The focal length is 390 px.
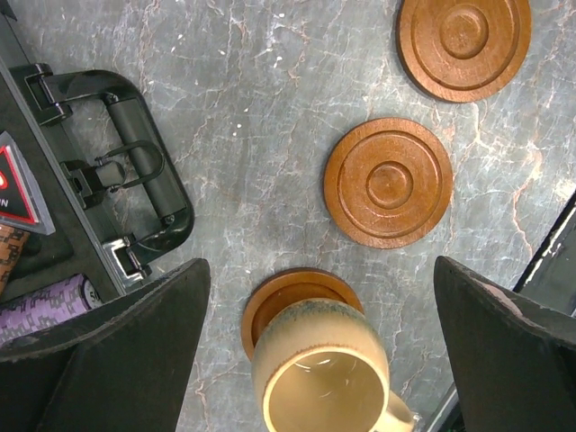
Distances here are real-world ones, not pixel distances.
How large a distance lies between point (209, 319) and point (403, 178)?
0.208 m

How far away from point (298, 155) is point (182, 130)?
0.093 meters

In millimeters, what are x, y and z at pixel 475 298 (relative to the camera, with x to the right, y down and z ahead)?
(52, 23, 102)

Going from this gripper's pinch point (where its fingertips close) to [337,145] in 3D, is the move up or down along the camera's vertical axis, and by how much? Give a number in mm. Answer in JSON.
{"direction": "up", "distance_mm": 75}

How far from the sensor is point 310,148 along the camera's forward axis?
0.320m

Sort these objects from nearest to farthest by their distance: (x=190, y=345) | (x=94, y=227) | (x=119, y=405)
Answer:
(x=119, y=405) → (x=190, y=345) → (x=94, y=227)

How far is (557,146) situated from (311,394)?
11.89 inches

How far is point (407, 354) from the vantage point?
0.361 metres

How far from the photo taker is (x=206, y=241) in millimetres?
334

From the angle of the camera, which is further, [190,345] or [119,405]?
[190,345]

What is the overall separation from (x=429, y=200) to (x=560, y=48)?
169 mm

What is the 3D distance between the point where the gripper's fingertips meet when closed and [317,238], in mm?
187

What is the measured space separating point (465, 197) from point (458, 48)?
124 millimetres

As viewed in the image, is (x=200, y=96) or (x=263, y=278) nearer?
(x=200, y=96)

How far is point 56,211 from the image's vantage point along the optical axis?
0.275m

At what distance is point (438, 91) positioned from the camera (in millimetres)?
302

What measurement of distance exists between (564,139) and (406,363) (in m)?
0.251

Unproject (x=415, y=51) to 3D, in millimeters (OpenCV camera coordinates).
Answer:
(100, -129, 296)

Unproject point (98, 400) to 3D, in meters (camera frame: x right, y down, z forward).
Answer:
(-0.037, 0.037, 0.080)

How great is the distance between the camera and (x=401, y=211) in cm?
32.3

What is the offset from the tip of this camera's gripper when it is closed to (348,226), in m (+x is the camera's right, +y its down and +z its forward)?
(0.039, -0.010, 0.174)

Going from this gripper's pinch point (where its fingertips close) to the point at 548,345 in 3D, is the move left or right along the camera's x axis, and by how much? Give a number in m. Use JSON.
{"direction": "right", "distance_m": 0.037}

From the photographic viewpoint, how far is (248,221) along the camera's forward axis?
1.086 feet

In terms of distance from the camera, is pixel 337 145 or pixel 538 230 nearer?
pixel 337 145

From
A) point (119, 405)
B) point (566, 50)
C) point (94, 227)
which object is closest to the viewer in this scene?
point (119, 405)

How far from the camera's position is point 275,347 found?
0.880 feet

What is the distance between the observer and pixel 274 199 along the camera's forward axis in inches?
12.90
